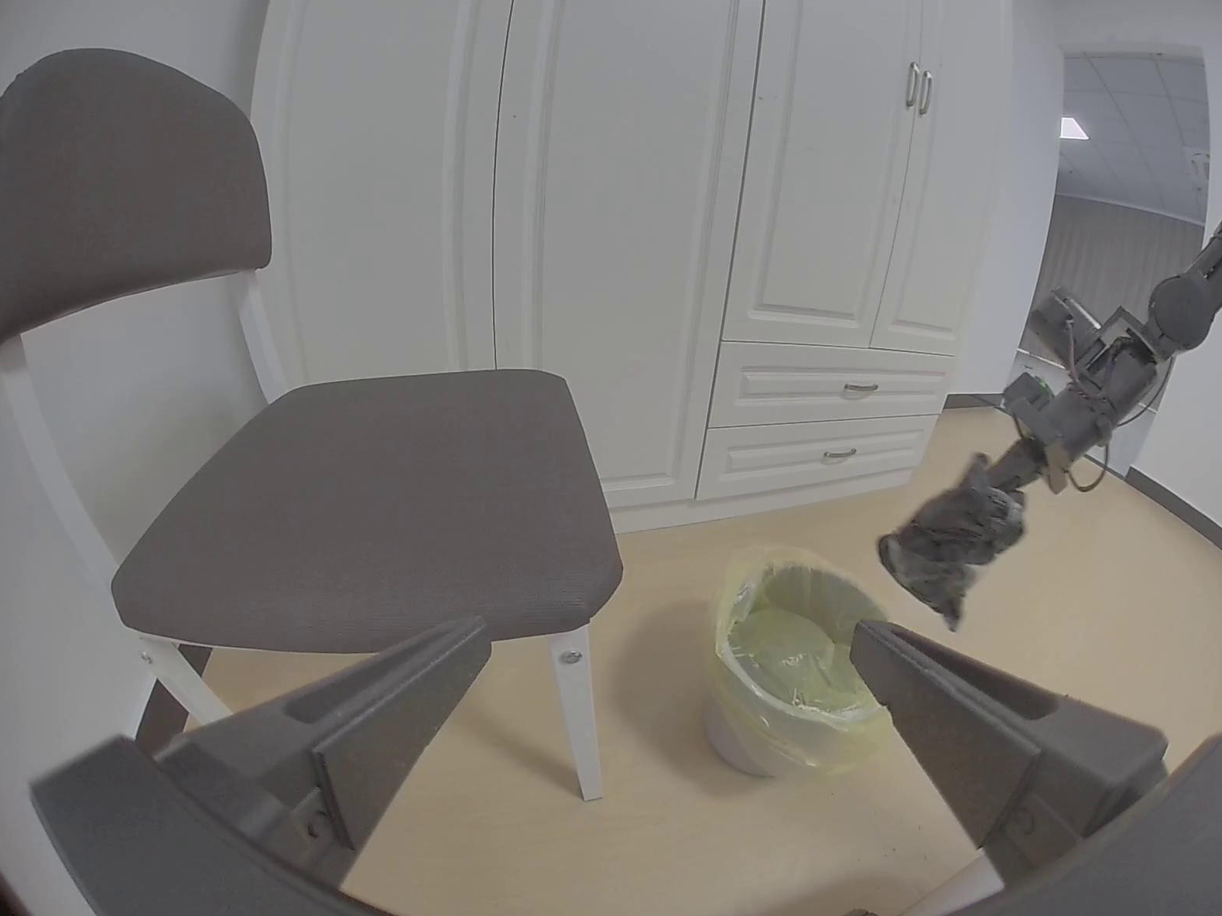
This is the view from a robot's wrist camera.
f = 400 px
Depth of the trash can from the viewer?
339 millimeters
